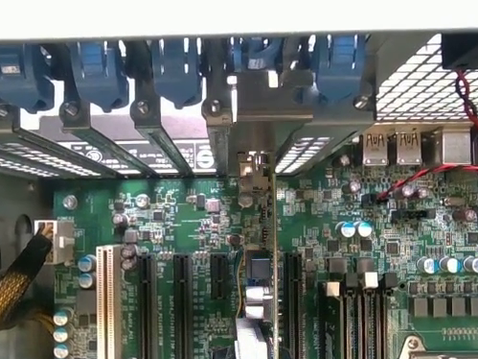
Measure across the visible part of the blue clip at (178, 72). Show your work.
Real size ≈ 1.1 cm
Edge pixels: (153, 75), (199, 71)
Apparent size = sqrt((199 - 153)^2 + (75 - 71)^2) = 46 px
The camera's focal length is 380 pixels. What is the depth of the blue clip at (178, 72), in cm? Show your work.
Distance from the camera = focal length * real size / apparent size = 380 * 1.1 / 46 = 9.1 cm
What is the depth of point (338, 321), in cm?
18.7
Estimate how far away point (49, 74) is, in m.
0.10
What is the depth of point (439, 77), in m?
0.13
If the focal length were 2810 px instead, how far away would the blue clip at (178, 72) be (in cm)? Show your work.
Distance from the camera = focal length * real size / apparent size = 2810 * 1.1 / 46 = 67.2 cm
